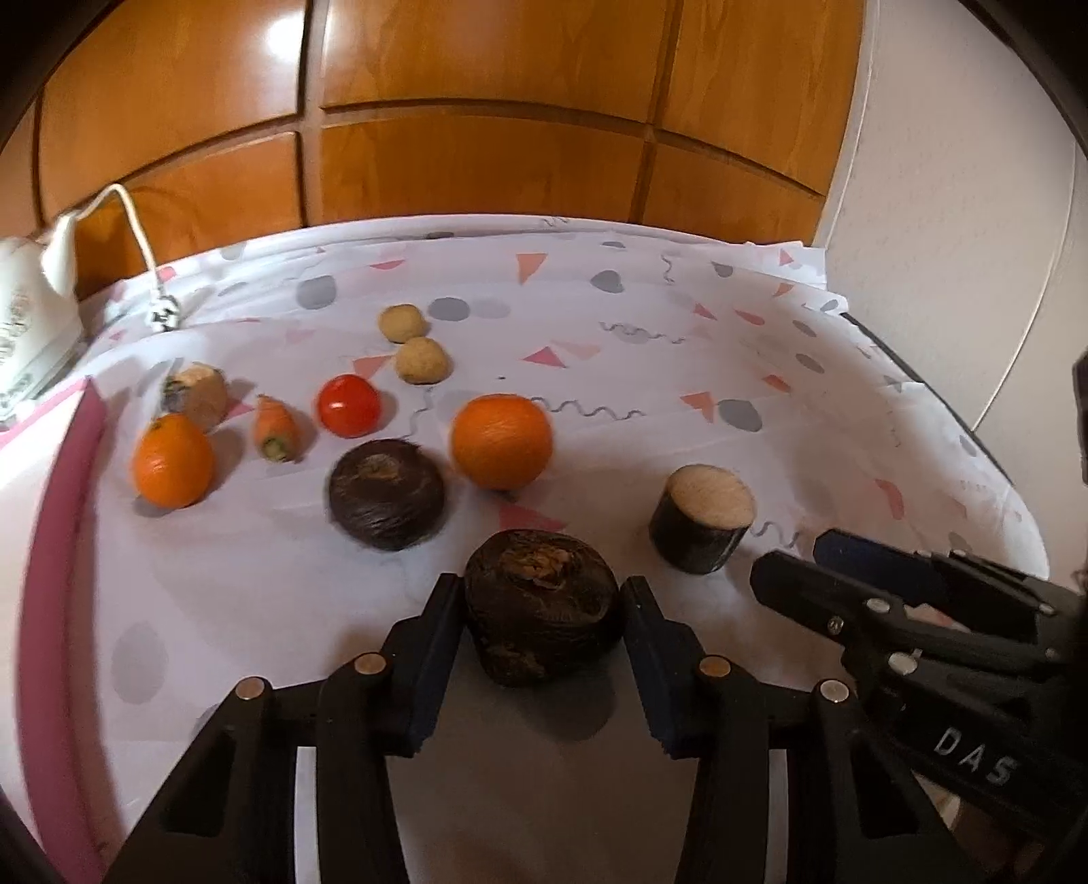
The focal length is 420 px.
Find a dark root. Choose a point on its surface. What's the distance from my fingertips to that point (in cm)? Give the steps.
Where the fingertips would meet: at (539, 583), depth ≈ 13.1 cm
Dark root: at (542, 616), depth ≈ 9.9 cm
Forward = object depth − fingertip depth = 9.9 − 13.1 = -3.2 cm
Right of the fingertips ≈ 0.1 cm
Down from the fingertips ≈ 0.0 cm
Straight-line distance = √(forward² + right² + down²) = √((-3.2)² + 0.1² + 0.0²) = 3.2 cm
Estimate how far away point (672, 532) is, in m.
0.144
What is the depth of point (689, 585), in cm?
14.5
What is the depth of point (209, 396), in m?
0.156
